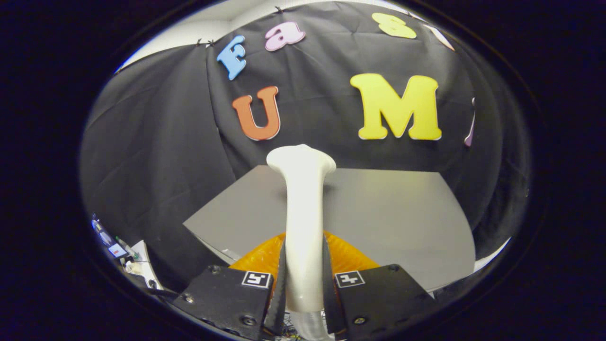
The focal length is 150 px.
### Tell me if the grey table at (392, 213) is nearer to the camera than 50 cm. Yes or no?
Yes

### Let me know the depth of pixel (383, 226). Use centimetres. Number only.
21

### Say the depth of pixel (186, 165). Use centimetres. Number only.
60

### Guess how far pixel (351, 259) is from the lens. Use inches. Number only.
3

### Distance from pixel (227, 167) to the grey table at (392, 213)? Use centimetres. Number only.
89

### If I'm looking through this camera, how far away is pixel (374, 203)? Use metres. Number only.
0.26

